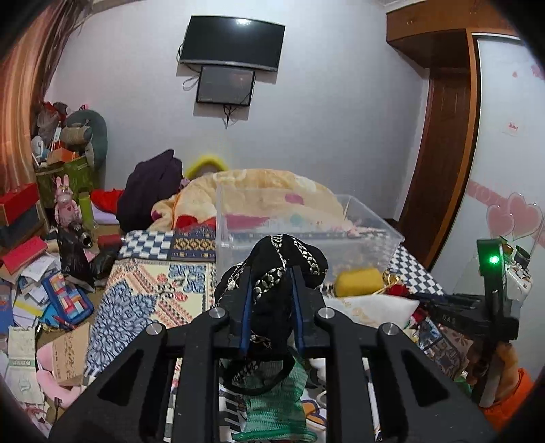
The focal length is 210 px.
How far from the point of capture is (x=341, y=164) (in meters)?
1.828

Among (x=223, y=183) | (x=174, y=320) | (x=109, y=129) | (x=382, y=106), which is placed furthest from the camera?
(x=382, y=106)

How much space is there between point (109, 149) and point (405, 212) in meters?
3.083

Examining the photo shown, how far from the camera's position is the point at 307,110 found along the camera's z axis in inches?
60.23

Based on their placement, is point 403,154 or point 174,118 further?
point 403,154

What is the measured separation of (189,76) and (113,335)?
1.646m

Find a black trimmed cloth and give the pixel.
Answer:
(283, 259)

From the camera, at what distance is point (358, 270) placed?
0.839ft

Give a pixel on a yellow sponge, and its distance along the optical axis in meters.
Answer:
[358,278], 0.241 meters

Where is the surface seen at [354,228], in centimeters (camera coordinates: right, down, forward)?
(15.7, 1.6, 38.4)

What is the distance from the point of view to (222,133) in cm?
146.8

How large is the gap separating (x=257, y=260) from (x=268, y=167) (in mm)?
1621

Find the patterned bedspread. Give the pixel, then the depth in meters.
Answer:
(150,290), 0.213 meters

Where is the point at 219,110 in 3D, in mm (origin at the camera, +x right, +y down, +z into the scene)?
(-397, -821, 1381)

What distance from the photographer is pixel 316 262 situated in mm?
140

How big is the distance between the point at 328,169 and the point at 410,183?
1147 mm

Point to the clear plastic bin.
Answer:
[307,235]

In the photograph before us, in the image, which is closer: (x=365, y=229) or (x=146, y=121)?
(x=365, y=229)

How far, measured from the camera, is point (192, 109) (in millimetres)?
1323

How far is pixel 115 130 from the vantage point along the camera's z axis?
1.194 metres

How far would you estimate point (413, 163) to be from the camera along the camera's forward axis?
1.976 meters
